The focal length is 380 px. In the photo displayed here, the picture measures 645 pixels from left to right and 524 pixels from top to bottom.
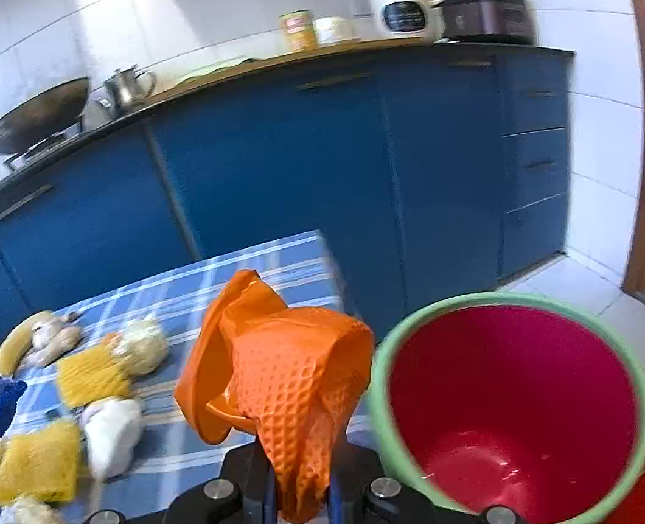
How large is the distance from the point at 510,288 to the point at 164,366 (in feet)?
3.759

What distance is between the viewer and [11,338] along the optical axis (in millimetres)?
403

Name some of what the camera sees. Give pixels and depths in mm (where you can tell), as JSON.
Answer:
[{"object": "orange foam net sleeve", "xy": [284, 386]}, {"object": "white wad", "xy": [115, 434], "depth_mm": 211}, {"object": "bucket", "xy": [515, 399], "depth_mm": 380}]

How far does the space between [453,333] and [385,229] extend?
0.555 m

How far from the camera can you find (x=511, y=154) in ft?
3.163

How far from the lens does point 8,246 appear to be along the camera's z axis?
0.548 meters

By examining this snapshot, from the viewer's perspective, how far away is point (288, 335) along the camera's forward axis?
99 mm

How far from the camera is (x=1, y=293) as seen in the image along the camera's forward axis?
22.19 inches

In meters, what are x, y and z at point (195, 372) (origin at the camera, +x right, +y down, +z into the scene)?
(-0.041, 0.035, 0.111)

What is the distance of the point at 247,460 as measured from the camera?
0.271 feet

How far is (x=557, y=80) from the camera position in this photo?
93.0 cm

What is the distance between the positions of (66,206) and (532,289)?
133.3cm

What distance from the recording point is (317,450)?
8.5cm

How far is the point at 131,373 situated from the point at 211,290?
150mm

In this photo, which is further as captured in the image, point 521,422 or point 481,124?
point 481,124

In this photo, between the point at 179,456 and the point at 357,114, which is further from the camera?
the point at 357,114

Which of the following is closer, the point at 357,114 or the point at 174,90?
the point at 174,90

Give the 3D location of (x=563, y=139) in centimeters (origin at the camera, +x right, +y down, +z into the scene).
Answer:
(81.5, -45.0, 103.3)
